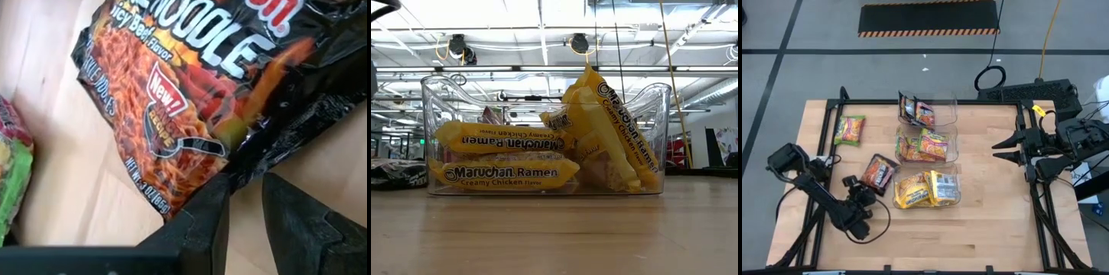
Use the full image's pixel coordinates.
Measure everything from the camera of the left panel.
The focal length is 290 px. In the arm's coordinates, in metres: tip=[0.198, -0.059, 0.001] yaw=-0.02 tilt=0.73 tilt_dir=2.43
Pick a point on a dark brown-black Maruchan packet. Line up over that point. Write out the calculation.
Dark brown-black Maruchan packet: pixel (191, 92)
Spot straight below the gripper: (246, 191)
Gap right in the picture: about -0.014 m
Gap up in the picture: about 0.036 m
Picture right, in the arm's axes = (cos(yaw), sin(yaw)) = (cos(-0.02), sin(-0.02)) = (1.000, -0.020)
Picture up, in the arm's axes = (-sin(yaw), cos(yaw)) = (0.020, 1.000)
Move = gap right * picture right + gap up * picture up = -0.014 * (1.000, -0.020) + 0.036 * (0.020, 1.000) = (-0.013, 0.036) m
Goal = tip + move = (0.198, -0.059) + (-0.013, 0.036) = (0.185, -0.023) m
Length of the move = sqrt((-0.013)^2 + 0.036^2) = 0.038 m
Lined up before the move (within 0.02 m)? 0.038 >= 0.02, so no
